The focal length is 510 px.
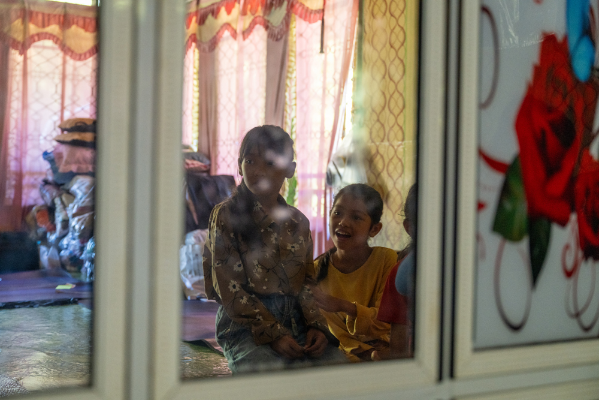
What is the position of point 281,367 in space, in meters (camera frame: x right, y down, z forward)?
(-0.03, 0.32, 0.97)

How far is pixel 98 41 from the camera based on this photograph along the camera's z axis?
827 mm

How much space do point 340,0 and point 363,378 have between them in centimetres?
79

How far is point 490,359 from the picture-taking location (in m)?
1.09

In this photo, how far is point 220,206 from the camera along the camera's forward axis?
0.98m

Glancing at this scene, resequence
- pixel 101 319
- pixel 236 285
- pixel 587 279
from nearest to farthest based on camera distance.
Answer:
pixel 101 319 → pixel 236 285 → pixel 587 279

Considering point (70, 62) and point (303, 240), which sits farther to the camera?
point (303, 240)

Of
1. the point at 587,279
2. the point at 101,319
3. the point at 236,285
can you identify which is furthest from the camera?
the point at 587,279

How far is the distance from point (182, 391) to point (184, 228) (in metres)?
0.27

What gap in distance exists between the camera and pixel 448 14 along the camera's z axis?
1067 millimetres

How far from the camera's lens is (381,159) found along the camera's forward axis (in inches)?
44.6

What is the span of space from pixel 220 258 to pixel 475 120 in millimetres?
600

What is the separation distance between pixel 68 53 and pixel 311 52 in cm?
51

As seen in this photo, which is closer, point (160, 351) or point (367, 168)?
point (160, 351)

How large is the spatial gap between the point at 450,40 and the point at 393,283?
0.53m

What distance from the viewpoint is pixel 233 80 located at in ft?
3.43

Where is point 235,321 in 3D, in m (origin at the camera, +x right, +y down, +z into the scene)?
(-0.13, 0.24, 1.01)

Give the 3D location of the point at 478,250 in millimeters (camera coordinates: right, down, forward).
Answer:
(383, 108, 1097)

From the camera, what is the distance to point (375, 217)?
3.71ft

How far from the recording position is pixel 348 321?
1.09 meters

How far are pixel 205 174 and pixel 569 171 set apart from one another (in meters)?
0.84

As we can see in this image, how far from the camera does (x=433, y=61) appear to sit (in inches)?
41.2

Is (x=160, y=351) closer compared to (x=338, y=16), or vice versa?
(x=160, y=351)
